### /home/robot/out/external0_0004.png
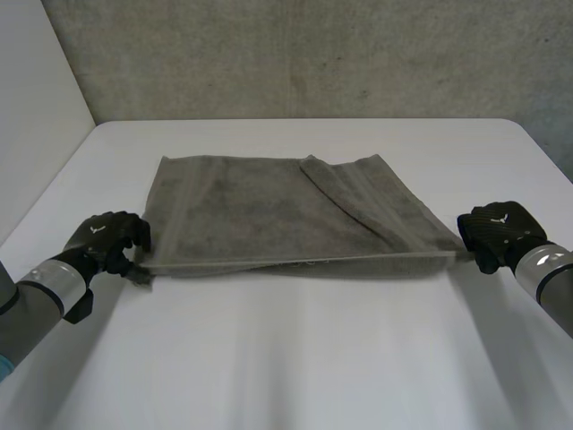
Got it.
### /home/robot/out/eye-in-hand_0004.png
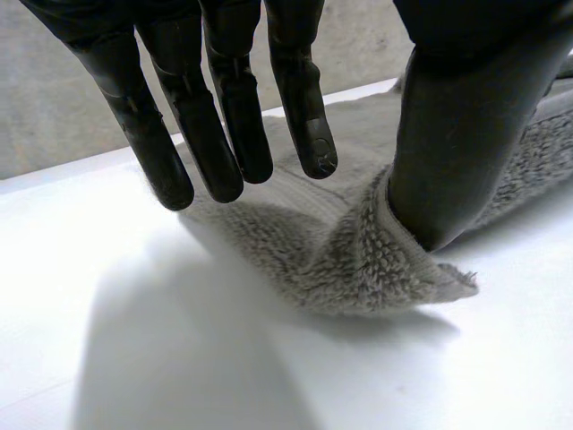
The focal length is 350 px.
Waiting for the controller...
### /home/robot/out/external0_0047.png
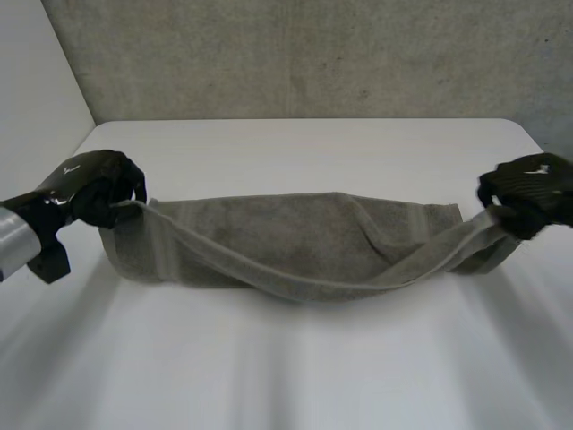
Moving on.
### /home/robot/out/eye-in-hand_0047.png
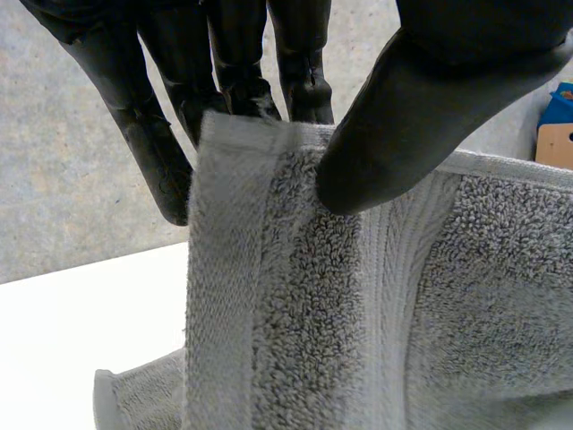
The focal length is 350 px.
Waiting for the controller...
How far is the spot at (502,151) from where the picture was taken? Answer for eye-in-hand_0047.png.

The camera sees the spot at (502,151) at a depth of 122.7 centimeters.

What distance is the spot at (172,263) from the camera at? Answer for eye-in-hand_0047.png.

The depth of the spot at (172,263) is 59.5 centimeters.

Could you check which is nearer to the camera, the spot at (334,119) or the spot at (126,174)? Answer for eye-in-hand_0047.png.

Between the spot at (334,119) and the spot at (126,174), the lens is nearest to the spot at (126,174).

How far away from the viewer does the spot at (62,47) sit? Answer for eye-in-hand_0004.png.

The spot at (62,47) sits 52.4 centimeters from the camera.

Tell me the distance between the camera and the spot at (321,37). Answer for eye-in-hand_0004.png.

Seen from the camera, the spot at (321,37) lies at a depth of 67.1 centimeters.

